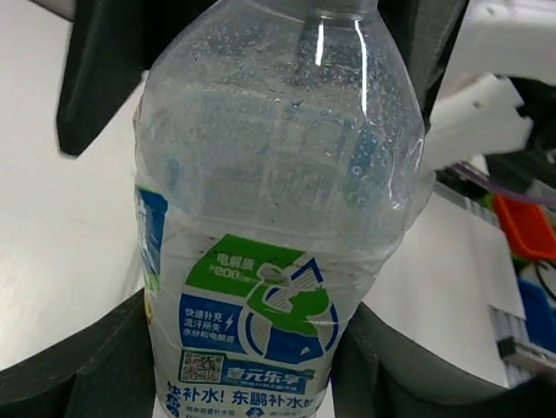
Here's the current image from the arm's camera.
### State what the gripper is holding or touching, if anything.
The gripper is holding a clear plastic bottle with a blue, green and white label.

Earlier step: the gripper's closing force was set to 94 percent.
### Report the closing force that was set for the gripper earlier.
94 percent

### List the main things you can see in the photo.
A clear plastic bottle with a printed label, black gripper fingers, a white surface, and red and blue objects in the background.

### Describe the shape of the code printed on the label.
square

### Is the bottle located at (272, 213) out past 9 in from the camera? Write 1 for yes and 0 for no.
0

